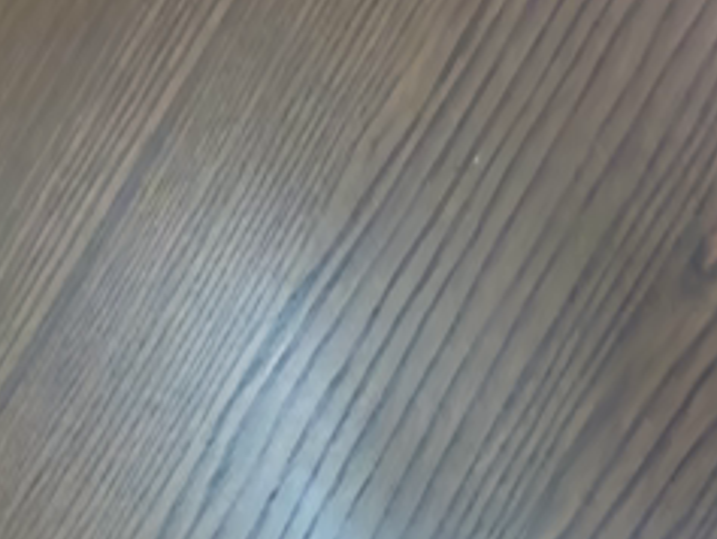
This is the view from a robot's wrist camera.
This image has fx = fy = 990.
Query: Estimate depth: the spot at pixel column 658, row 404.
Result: It's roughly 37.5cm from the lens.
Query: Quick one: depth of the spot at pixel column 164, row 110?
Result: Depth: 40.0cm.
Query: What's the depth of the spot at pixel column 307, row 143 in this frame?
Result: It's about 39.5cm away.
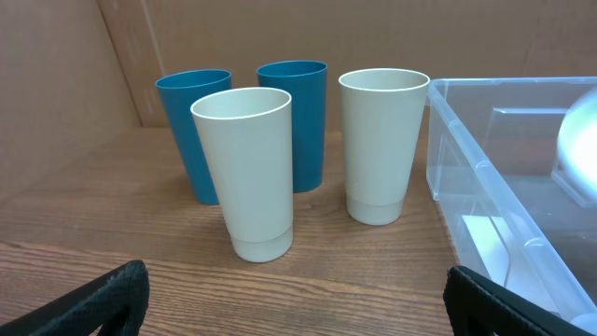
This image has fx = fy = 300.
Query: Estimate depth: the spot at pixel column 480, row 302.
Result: It's roughly 7.7cm from the lens.
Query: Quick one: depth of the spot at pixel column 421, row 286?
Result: Depth: 28.7cm.
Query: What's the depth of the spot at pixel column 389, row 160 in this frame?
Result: It's about 31.4cm away.
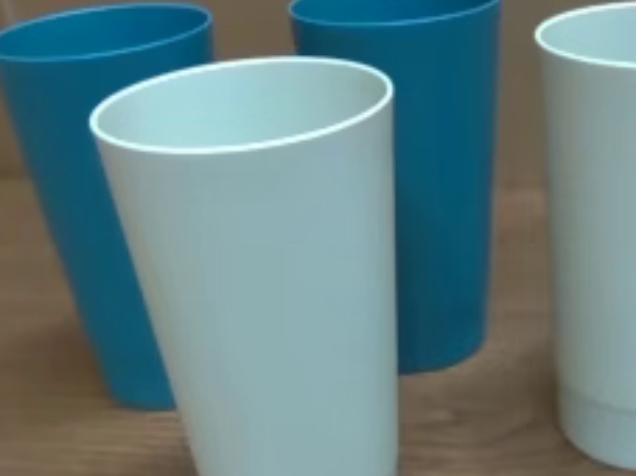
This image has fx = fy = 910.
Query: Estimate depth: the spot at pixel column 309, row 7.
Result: It's roughly 40.6cm from the lens.
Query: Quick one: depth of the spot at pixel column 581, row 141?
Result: Depth: 29.7cm.
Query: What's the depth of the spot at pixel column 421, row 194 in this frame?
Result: It's about 38.6cm away.
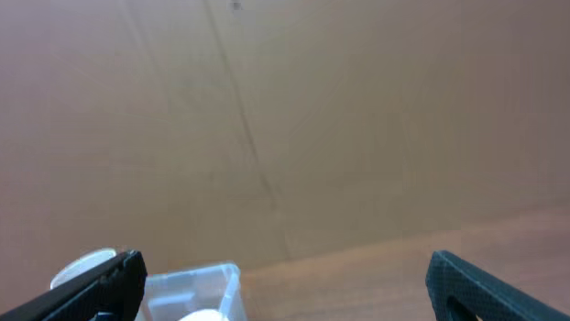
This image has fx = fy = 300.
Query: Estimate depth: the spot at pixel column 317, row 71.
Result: It's roughly 53.9cm from the lens.
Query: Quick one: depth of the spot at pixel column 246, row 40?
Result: Depth: 52.9cm.
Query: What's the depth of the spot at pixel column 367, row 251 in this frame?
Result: It's about 62.6cm away.
